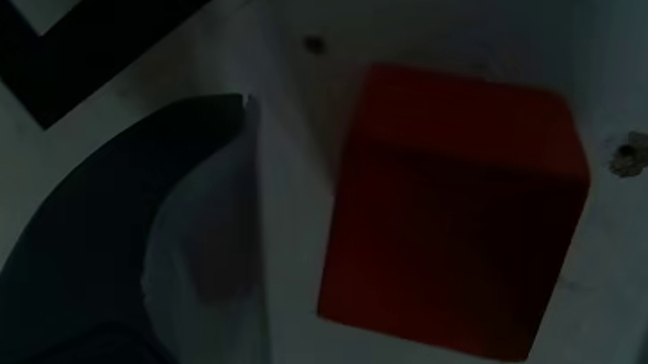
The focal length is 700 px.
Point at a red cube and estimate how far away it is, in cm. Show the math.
Location: (454, 207)
Edges: (337, 181), (572, 237)
Apparent size = √((572 - 337)² + (237 - 181)²) = 242 px
Actual size ≈ 3.7 cm
Distance from the camera = focal length × actual size / apparent size = 700 × 3.7 / 242 = 10.7 cm
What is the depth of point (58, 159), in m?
0.18
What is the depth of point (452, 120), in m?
0.12
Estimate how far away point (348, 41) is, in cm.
14.8
